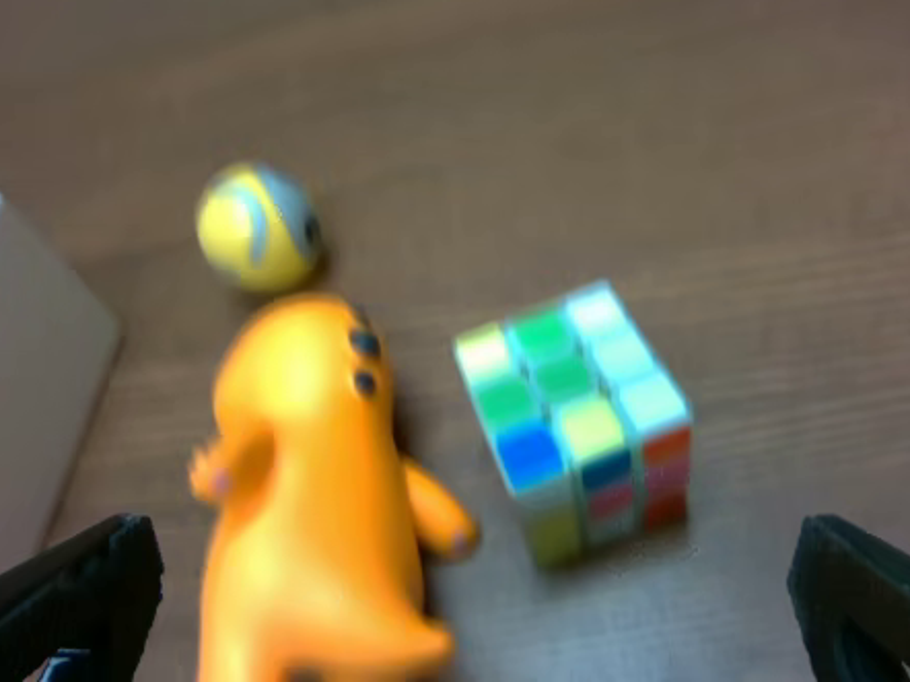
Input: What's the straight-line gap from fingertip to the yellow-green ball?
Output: ~23.8 centimeters.
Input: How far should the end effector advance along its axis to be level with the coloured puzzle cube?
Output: ~9.2 centimeters.
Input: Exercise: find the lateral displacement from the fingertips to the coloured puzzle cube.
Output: Right: 3.3 centimeters.
